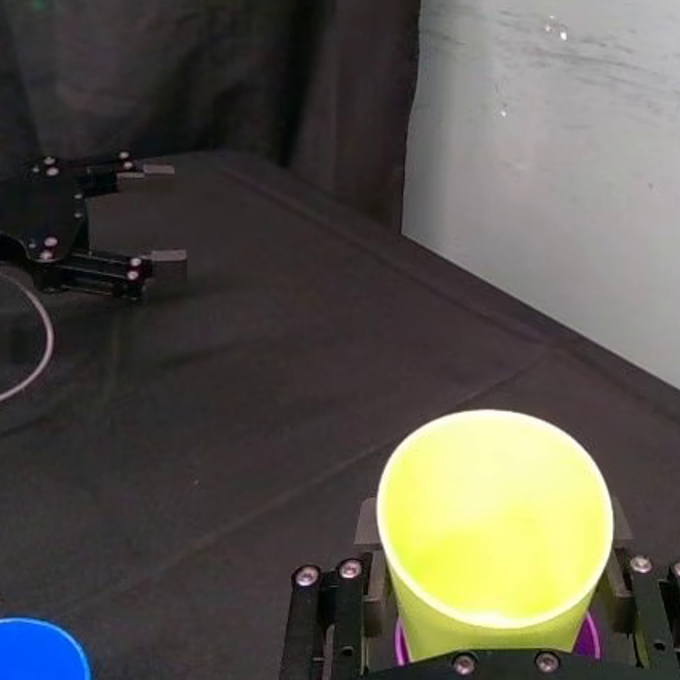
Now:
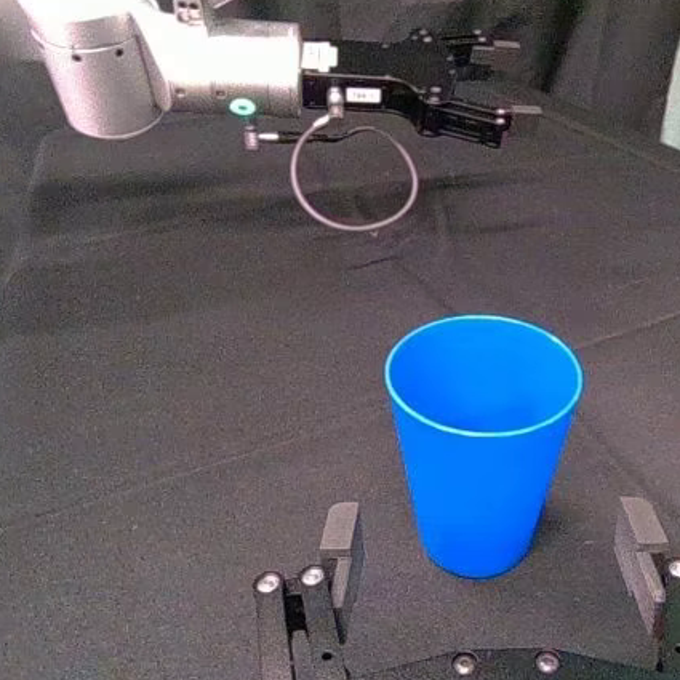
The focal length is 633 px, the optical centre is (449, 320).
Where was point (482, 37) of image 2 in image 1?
[129, 162]
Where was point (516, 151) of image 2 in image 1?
[222, 252]
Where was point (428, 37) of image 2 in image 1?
[53, 168]
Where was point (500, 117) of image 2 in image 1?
[133, 269]
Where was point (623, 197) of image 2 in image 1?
[330, 303]
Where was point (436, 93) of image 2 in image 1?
[49, 247]
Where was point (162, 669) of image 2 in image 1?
out of view
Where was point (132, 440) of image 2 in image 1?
out of view
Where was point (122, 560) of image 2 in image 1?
out of view
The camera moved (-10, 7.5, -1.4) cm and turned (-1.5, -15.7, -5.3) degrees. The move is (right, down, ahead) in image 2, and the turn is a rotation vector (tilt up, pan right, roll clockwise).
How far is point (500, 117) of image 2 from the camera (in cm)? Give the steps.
In image 1: (133, 269)
Lens distortion: small
Corrected for the turn = (133, 269) rotated by (1.5, 15.7, 5.3) degrees = (333, 239)
Disparity in x = 333 − 500 = -167 px
Pixels from centre = 333 − 449 = -116 px
Depth = (focal length × move right − pixels from centre × move ahead) / disparity = (633 × (-10) − (-116) × (-1.4)) / (-167) = (-6330 − 162.4) / (-167) = -6492.4 / (-167) = 38.9 cm
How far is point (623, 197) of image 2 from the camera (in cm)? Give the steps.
In image 1: (330, 303)
Lens distortion: small
Corrected for the turn = (330, 303) rotated by (1.5, 15.7, 5.3) degrees = (508, 284)
Disparity in x = 508 − 623 = -115 px
Pixels from centre = 508 − 449 = 59 px
Depth = (focal length × move right − pixels from centre × move ahead) / disparity = (633 × (-10) − 59 × (-1.4)) / (-115) = (-6330 − (-82.6)) / (-115) = -6247.4 / (-115) = 54.3 cm
